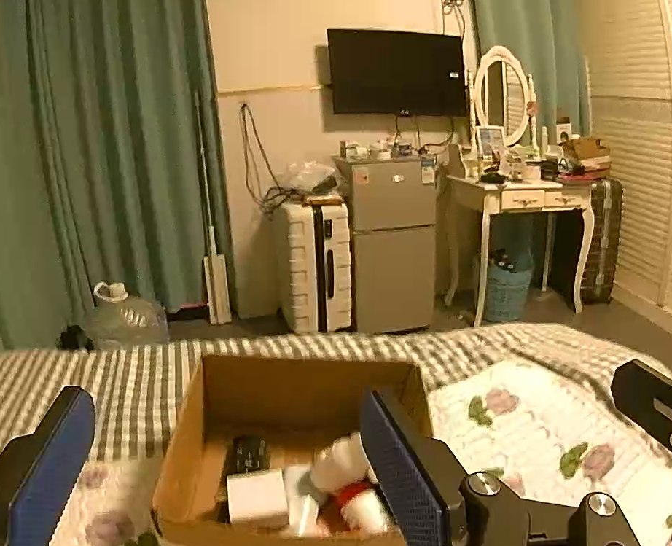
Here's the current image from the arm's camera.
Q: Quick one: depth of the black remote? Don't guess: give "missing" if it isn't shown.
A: 0.42 metres.
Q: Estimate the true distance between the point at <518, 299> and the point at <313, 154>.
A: My estimate is 1.24 metres.
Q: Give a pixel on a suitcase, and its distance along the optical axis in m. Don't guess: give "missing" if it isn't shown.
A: <315, 267>, 1.90 metres
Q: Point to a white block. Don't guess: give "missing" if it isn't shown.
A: <257, 497>
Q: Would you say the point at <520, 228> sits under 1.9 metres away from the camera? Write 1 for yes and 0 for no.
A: 0
